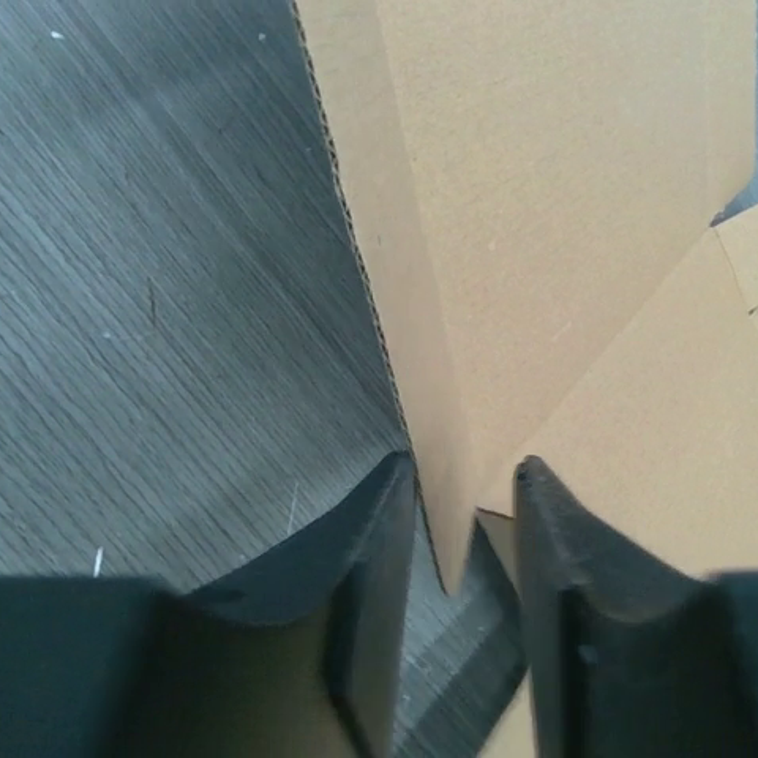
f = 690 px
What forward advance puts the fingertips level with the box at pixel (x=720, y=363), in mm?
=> Approx. 147 mm.
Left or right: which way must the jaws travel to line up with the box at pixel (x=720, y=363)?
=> Easy: right.
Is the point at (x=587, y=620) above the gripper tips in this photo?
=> No.
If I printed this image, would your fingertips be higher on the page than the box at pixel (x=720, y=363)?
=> No.
